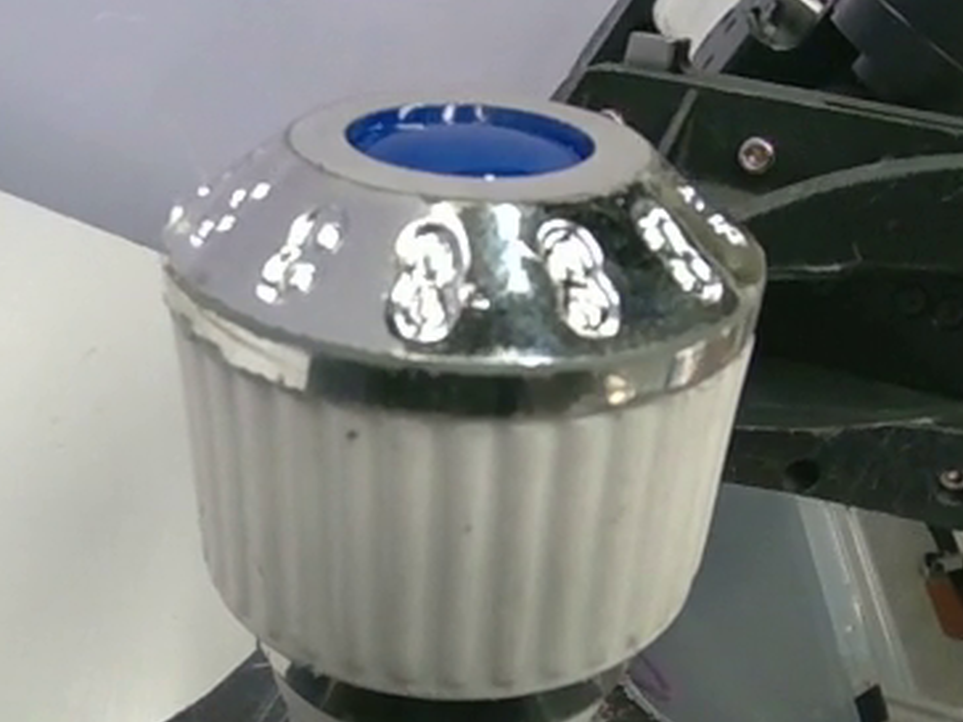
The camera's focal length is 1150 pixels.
### what depth is the ribbed white knob @ (466, 329) at
(Unit: centimeters) Round it.
6

### How wide is the ribbed white knob @ (466, 329), so I know how far to open the claw, in centimeters? Round it.
4

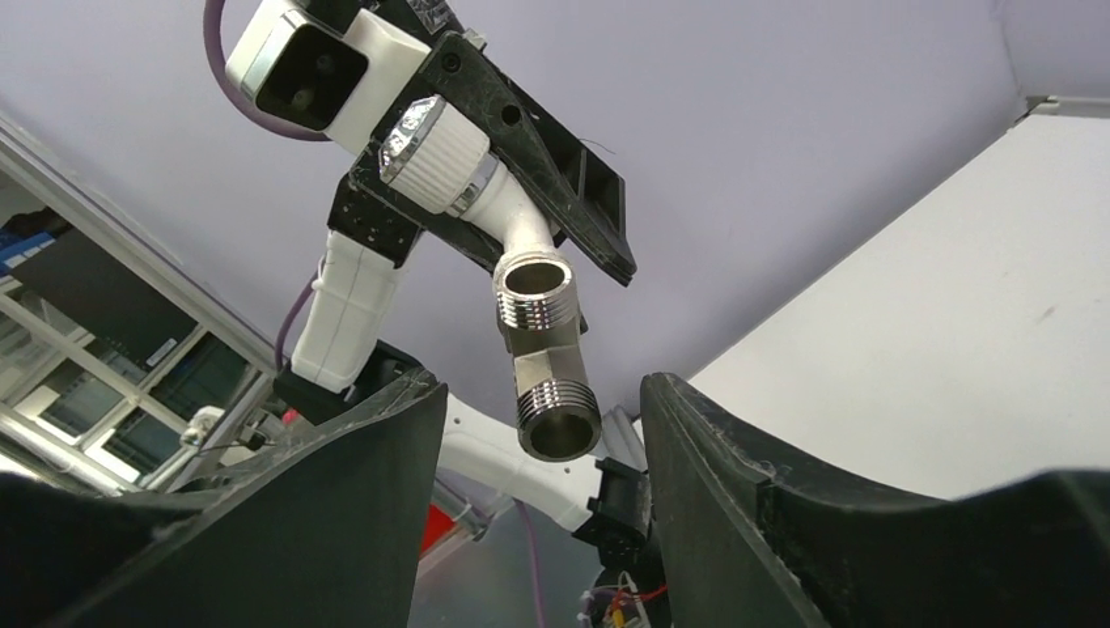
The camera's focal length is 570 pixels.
### what depth is the metal fitting @ (533, 280) at
(Unit: centimeters) Round it.
17

### How wide is the metal fitting @ (533, 280), so I know how far to open the claw, in centimeters? Round it.
2

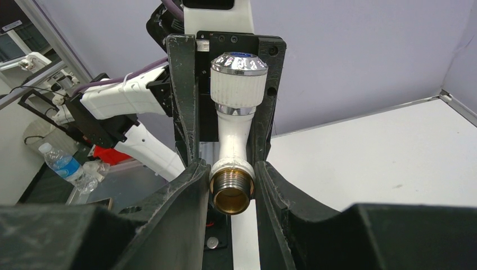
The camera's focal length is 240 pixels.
### what depth is the bottle @ (63, 164) at
(Unit: centimeters) Round it.
78

